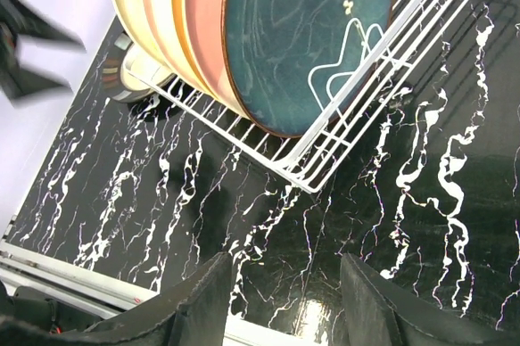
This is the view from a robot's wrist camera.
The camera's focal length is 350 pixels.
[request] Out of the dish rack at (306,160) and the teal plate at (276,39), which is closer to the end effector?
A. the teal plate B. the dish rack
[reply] A
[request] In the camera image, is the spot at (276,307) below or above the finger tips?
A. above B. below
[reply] B
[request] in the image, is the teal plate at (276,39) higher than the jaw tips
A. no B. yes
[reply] B
